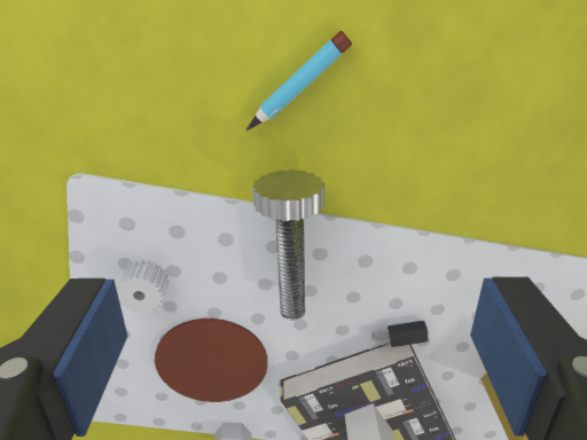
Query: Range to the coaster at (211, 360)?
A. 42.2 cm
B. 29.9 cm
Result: A
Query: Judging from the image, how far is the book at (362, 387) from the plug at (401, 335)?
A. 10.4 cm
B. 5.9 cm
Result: B
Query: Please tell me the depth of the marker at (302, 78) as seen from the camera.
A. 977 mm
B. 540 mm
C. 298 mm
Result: C
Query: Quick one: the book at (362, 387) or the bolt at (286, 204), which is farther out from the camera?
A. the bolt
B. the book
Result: B
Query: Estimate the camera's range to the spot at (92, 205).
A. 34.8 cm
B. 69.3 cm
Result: A
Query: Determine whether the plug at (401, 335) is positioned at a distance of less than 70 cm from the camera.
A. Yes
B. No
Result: A
